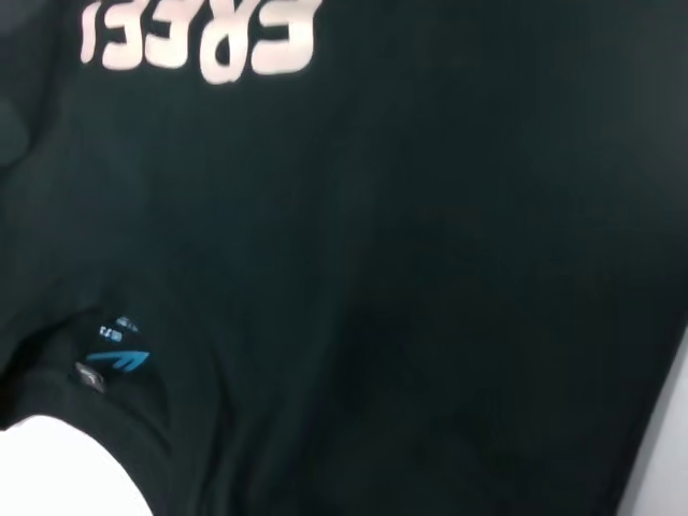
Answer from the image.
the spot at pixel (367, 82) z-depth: 9.9 inches
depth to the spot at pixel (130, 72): 13.5 inches
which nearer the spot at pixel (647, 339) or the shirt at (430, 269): the spot at pixel (647, 339)
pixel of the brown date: not visible
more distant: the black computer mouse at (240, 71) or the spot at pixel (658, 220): not in view
